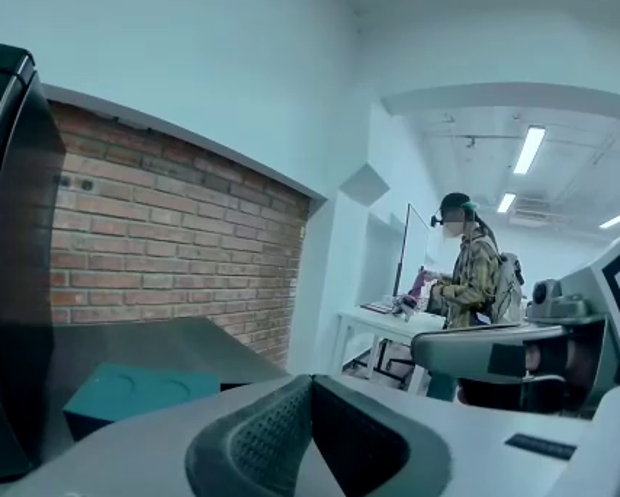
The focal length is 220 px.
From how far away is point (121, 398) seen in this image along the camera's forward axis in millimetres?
232

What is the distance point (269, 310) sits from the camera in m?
1.151

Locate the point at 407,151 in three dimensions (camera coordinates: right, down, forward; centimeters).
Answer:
(115.2, -116.8, 240.3)

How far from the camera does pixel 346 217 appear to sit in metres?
1.319

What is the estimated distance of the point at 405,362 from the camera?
6.933 ft

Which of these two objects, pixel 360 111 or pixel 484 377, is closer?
pixel 484 377

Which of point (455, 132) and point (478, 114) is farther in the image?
point (455, 132)

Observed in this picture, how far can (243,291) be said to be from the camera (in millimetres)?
1011

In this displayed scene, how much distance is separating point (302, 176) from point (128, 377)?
101.7cm

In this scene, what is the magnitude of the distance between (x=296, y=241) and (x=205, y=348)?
807 millimetres

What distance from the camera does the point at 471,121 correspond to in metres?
2.230

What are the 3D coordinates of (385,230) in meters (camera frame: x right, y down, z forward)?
(0.707, -0.176, 1.993)

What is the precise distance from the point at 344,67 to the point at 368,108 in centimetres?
44.2

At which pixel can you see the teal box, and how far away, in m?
[141,391], 0.263 m

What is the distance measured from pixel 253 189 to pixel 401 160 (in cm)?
189.4

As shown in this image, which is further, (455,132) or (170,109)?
(455,132)

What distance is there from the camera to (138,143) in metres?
0.605

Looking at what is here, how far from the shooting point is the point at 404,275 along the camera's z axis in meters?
2.032
